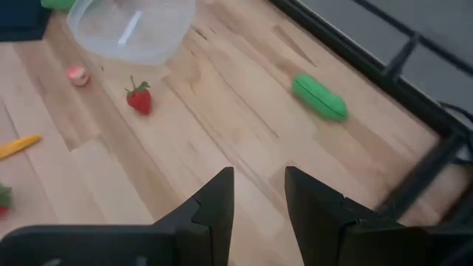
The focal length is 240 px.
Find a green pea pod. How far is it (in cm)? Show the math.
Location: (324, 100)
Edges: (294, 77), (346, 119)
Span in the image = sqrt((346 - 294)**2 + (119 - 77)**2) = 67 px
Physical span ~ 9.1 cm
Distance = focal length * physical span / span in the image = 240 * 9.1 / 67 = 32.6 cm
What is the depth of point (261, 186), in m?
0.30
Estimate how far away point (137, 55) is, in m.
0.33
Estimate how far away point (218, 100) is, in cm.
34.8
